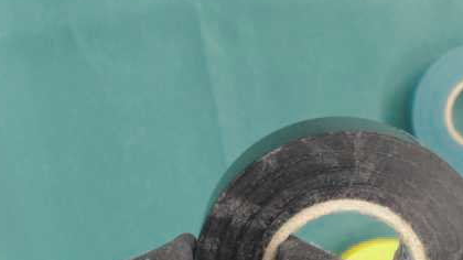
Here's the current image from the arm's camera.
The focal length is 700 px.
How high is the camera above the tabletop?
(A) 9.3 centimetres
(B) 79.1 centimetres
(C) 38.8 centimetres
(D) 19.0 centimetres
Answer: C
